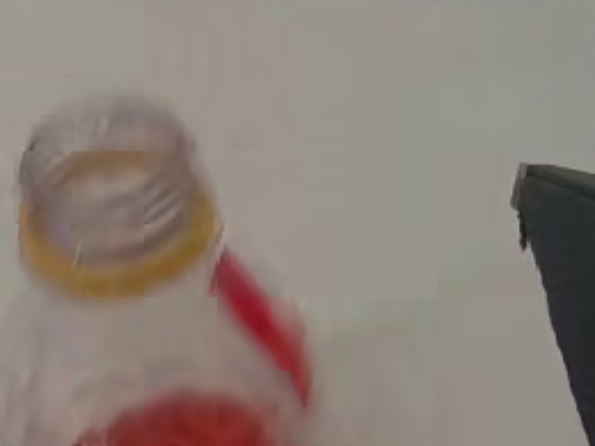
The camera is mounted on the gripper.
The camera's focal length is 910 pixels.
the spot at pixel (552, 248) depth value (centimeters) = 10.4
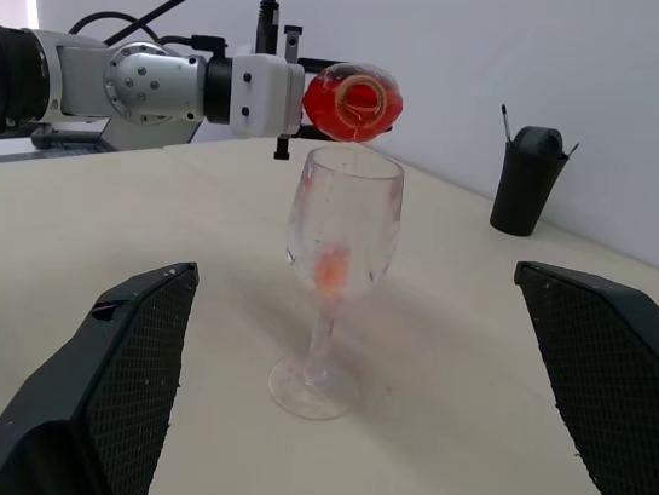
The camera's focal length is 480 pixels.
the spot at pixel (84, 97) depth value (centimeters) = 30.1
